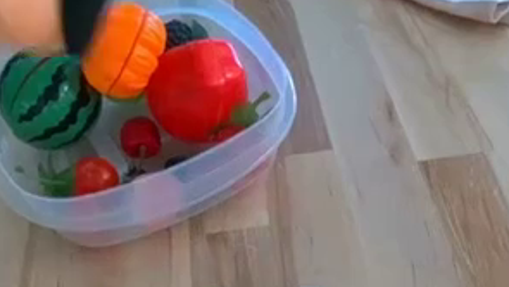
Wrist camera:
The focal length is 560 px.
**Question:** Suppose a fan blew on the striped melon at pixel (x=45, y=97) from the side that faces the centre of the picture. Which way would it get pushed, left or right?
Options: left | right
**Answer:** left

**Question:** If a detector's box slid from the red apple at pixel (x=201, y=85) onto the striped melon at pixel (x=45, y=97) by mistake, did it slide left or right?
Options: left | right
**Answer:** left

